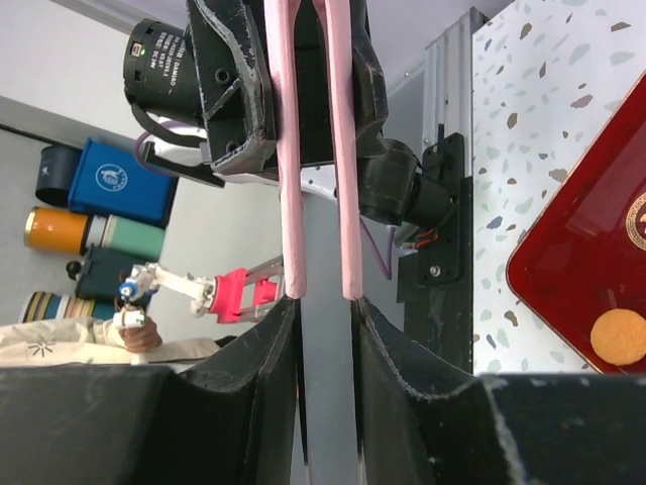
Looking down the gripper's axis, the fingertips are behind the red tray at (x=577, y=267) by five inches.
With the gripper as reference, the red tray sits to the right.
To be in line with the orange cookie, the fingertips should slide nine inches right.
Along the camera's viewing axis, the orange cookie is twelve inches out.
